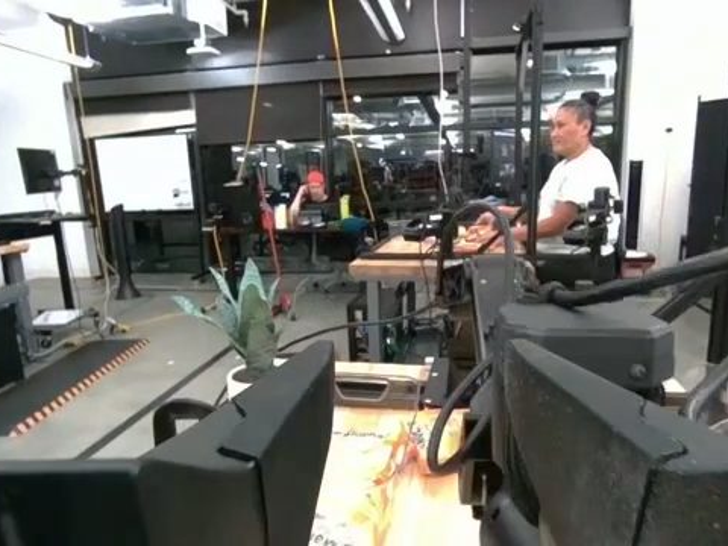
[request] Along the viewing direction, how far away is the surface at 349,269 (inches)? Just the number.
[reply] 89.0
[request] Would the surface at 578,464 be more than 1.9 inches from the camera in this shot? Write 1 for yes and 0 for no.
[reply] 1
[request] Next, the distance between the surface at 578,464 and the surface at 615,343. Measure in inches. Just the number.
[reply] 5.0
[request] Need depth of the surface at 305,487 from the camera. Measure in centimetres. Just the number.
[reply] 8.0
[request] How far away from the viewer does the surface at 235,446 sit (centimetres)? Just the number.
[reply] 6.1
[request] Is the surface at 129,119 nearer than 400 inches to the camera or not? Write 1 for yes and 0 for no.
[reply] 1
